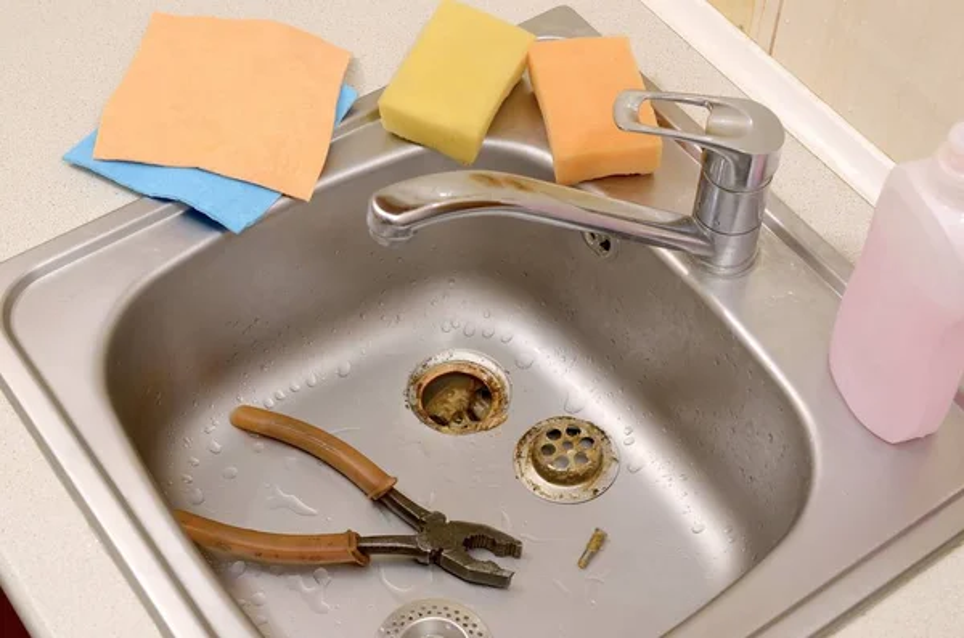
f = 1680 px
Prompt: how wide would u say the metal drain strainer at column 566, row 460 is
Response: 2.5 inches

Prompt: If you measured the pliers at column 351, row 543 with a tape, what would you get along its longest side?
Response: 8.1 inches

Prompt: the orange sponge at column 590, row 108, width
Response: 2.5 inches

